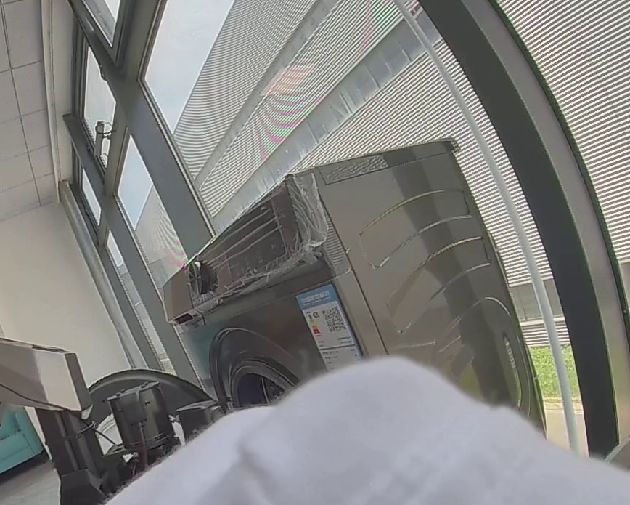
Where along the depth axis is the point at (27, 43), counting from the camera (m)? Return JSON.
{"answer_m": 2.008}
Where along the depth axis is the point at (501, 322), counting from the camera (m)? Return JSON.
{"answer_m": 0.634}
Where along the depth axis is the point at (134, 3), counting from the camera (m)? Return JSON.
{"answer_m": 1.456}
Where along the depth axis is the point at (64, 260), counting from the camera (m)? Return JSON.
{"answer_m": 3.948}
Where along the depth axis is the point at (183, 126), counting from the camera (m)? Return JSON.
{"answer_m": 1.720}
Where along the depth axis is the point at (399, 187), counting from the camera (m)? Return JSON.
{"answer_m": 0.545}
